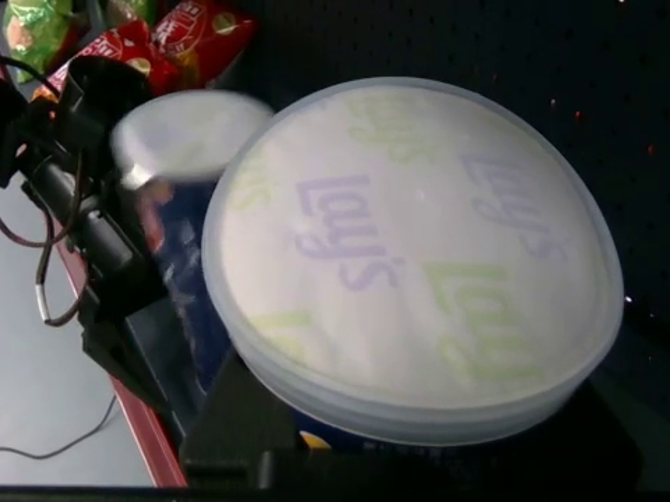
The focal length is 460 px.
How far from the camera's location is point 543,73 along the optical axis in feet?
1.055

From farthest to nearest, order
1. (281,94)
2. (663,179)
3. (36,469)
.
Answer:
(36,469)
(281,94)
(663,179)

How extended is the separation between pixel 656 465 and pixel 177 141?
38.5 centimetres

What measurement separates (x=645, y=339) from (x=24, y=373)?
167.0cm

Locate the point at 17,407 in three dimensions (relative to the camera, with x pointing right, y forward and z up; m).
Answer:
(-0.947, 1.370, -0.469)

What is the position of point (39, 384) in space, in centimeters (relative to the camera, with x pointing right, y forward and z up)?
(-91.0, 141.5, -41.1)

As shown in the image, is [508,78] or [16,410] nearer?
[508,78]

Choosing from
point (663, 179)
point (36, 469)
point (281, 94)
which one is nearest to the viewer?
point (663, 179)

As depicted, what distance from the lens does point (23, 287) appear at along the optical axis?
5.456ft

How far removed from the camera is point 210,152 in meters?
0.187

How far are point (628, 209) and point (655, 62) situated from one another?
0.097 metres

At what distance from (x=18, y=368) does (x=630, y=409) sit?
5.492ft

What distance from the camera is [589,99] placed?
0.996ft

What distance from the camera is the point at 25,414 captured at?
4.447ft

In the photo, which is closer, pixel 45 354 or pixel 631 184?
pixel 631 184

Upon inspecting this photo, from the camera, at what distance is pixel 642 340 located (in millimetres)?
338

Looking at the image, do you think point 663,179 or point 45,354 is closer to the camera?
point 663,179

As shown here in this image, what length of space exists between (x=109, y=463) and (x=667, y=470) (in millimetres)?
1334

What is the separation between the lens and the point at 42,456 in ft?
4.182

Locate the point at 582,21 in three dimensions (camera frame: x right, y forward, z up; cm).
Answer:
(15.9, 28.8, 14.8)

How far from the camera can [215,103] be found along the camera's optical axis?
21.3cm

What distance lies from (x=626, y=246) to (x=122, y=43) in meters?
0.566

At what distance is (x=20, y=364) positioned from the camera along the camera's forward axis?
146.2 centimetres
